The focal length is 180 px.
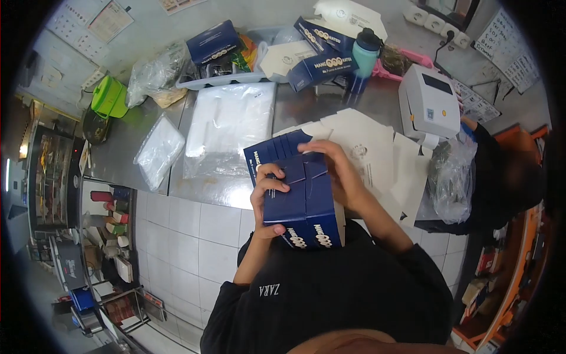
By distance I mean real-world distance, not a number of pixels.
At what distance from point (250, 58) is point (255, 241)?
0.608 m

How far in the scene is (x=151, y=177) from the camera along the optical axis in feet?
2.022

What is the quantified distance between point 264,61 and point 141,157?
2.264 feet

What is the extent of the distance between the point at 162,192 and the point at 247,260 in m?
0.526

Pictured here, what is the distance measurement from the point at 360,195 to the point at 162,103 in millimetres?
851

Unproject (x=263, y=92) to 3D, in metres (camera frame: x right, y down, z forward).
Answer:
(-0.064, -0.298, 0.590)

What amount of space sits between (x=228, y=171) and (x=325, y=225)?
0.428 m

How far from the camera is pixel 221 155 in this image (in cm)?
58.6

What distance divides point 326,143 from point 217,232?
1443 millimetres

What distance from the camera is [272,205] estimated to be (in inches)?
9.89

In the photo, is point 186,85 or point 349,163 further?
point 186,85

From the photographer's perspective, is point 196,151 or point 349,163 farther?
point 196,151

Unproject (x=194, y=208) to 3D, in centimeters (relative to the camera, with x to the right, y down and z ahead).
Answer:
(-79.3, 29.6, 151.7)

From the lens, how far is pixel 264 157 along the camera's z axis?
448 millimetres

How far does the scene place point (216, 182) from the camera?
0.587m

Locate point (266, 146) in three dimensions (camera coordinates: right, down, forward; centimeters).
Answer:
(-3.7, -7.6, 45.6)

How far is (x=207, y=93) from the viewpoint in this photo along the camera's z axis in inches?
24.64

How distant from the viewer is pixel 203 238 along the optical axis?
4.830 feet

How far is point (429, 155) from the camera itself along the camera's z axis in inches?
19.10

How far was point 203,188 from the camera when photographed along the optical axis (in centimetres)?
60.0
